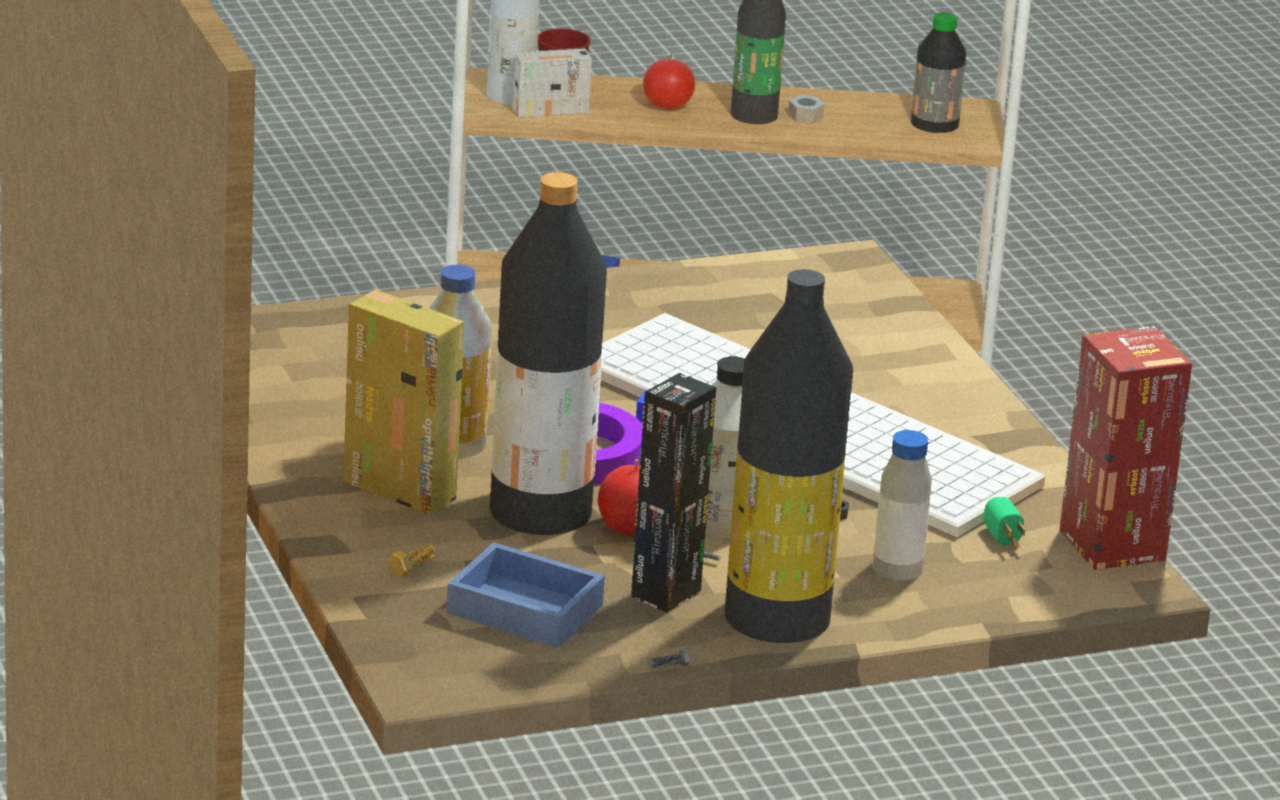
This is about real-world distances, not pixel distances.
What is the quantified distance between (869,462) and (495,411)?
0.35 m

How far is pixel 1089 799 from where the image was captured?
5.05 m

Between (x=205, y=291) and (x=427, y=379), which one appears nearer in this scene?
(x=205, y=291)

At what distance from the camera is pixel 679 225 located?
6373 millimetres

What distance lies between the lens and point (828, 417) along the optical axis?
3.45 m

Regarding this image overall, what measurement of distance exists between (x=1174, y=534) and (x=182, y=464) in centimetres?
252.0

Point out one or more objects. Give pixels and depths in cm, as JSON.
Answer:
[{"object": "charger", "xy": [1003, 521], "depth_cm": 369.3}, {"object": "tray", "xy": [525, 594], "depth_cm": 357.9}]

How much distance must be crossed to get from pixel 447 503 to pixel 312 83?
10.223 ft

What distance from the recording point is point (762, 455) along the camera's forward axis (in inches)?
136.52

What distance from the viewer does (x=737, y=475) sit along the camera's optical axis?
350.5cm

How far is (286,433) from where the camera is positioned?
3.81m

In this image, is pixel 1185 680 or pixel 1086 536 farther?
pixel 1185 680

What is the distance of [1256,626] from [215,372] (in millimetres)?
2494

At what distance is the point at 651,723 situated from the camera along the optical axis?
5.15 m

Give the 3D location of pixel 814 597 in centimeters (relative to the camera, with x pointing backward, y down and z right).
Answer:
(-352.9, 16.1, 14.2)

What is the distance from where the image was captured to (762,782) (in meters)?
5.05

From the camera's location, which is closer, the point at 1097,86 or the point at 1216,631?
the point at 1216,631

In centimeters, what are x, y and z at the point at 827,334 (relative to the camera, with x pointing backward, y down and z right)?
(-344.1, -5.2, 14.9)
